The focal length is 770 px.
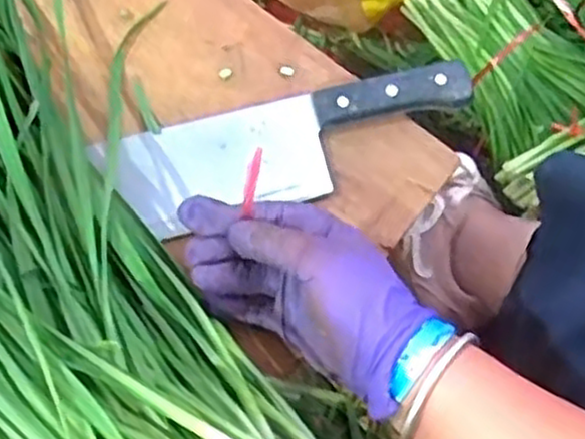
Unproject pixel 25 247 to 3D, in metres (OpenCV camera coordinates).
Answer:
(-0.140, 0.014, 0.405)

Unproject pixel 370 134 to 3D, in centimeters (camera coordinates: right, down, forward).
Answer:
(5.0, -5.4, 49.5)

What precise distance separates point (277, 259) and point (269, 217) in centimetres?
3.2

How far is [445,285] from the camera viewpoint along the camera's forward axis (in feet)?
2.17

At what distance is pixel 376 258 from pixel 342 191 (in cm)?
8.5

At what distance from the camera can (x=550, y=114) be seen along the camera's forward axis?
0.67 metres

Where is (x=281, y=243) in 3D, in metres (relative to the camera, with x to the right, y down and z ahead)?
(-0.005, 0.012, 0.403)

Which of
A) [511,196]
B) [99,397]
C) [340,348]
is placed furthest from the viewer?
[511,196]

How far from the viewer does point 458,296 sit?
660 mm

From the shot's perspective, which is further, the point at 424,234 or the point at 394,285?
the point at 424,234

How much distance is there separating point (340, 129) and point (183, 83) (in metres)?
0.11

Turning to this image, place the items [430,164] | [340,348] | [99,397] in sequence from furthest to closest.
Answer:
[430,164], [340,348], [99,397]

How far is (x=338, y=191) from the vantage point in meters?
0.48

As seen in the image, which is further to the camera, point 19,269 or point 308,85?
point 308,85

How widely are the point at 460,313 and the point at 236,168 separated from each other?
0.918 ft

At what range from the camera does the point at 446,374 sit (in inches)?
14.55

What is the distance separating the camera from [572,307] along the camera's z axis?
1.607 feet

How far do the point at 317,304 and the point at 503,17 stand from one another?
40.8cm

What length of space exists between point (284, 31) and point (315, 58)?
1.05 inches

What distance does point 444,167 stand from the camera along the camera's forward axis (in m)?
0.49

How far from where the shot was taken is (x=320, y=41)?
0.84m

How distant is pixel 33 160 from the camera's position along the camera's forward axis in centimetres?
45.3

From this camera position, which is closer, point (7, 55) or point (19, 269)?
point (19, 269)
